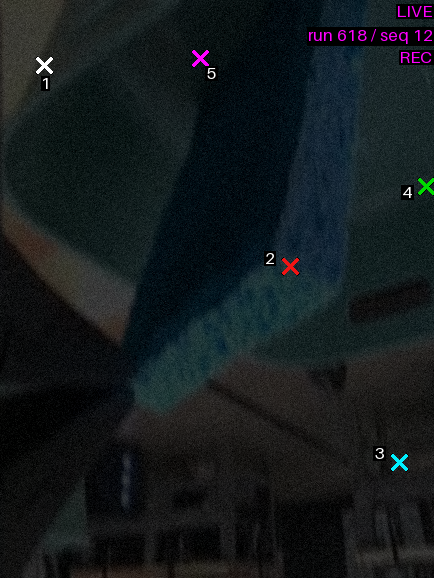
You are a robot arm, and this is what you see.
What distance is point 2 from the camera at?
Around 9 centimeters.

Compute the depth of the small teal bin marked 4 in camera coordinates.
Around 20 centimeters.

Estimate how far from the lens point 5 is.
Around 17 centimeters.

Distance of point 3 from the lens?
Around 338 centimeters.

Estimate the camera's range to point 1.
Around 12 centimeters.

